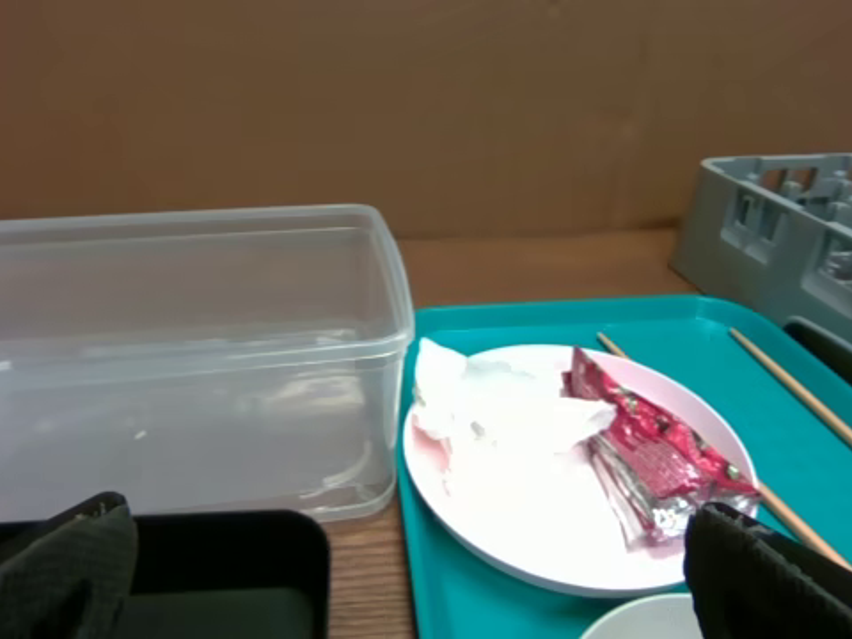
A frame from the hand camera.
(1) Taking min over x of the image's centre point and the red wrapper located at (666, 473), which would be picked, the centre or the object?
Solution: the centre
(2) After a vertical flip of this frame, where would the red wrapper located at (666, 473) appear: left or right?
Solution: right
